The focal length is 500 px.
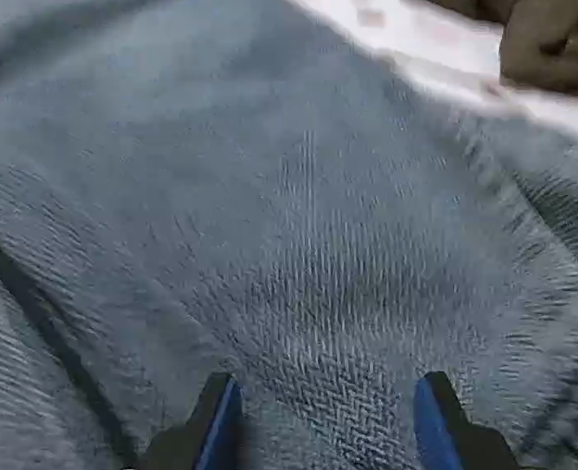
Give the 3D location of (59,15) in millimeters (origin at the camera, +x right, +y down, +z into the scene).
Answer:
(-148, -141, 275)

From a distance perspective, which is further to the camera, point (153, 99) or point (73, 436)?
point (153, 99)

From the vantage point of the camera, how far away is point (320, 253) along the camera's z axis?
0.522 ft

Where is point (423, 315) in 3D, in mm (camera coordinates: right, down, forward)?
(40, 24, 144)

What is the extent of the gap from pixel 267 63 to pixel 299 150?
86mm

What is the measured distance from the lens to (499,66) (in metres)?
0.33

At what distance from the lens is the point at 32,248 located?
13.6 centimetres

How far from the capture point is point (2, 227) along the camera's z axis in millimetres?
141

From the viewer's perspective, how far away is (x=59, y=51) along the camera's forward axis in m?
0.26

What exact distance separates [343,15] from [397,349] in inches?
11.96

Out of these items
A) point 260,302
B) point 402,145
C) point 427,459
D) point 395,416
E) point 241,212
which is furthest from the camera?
point 402,145

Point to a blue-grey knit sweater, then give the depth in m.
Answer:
(166,157), 0.196 m

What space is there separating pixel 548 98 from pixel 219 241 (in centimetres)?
26.2

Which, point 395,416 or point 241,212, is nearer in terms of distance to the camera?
point 395,416

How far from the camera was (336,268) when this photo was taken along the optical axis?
0.15 metres

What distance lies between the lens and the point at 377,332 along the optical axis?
14.0 cm

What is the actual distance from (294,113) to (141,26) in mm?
148

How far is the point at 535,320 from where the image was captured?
0.14 metres
